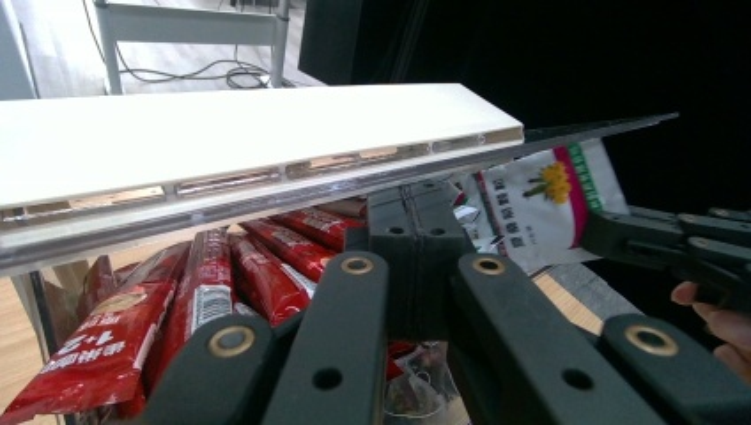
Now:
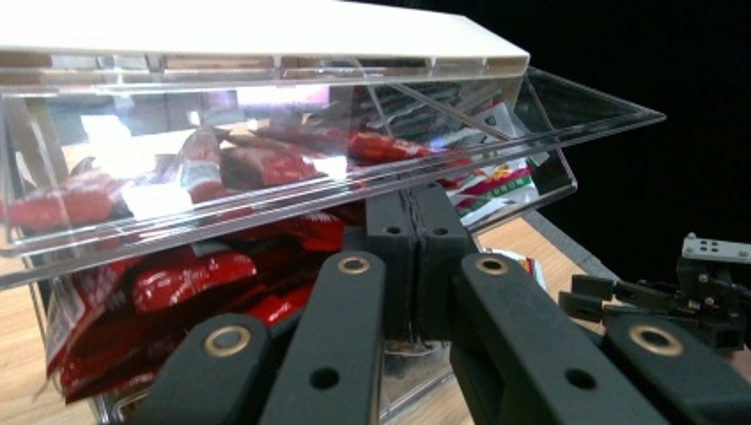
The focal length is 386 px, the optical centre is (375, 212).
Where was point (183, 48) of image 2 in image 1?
[191, 175]
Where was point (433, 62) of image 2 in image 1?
[430, 146]
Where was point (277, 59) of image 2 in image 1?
[282, 169]
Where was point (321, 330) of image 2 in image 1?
on the gripper
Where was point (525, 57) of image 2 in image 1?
[519, 127]
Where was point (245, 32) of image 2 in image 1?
[249, 143]
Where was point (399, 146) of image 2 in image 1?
hidden
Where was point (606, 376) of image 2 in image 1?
on the gripper
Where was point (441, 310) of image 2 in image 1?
on the gripper
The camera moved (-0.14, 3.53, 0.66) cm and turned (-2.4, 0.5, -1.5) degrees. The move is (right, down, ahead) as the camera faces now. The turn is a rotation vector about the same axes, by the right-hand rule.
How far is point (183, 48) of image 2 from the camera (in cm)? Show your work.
Match in image 1: (191, 175)
Lens distortion: small
Corrected for the turn = (191, 175) rotated by (2.4, -0.5, 1.5) degrees = (187, 154)
Disparity in y = 154 - 48 = 106 px
Pixels from centre = 154 - 212 = -58 px
Depth = (focal length * move down - pixels from centre * move ahead) / disparity = (386 * 3.53 - (-58) * 0.66) / 106 = (1362.58 - (-38.28)) / 106 = 1400.86 / 106 = 13.2 cm
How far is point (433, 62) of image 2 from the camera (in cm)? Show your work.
Match in image 1: (430, 146)
Lens distortion: small
Corrected for the turn = (430, 146) rotated by (2.4, -0.5, 1.5) degrees = (429, 131)
Disparity in y = 131 - 62 = 69 px
Pixels from centre = 131 - 212 = -81 px
Depth = (focal length * move down - pixels from centre * move ahead) / disparity = (386 * 3.53 - (-81) * 0.66) / 69 = (1362.58 - (-53.46)) / 69 = 1416.04 / 69 = 20.5 cm
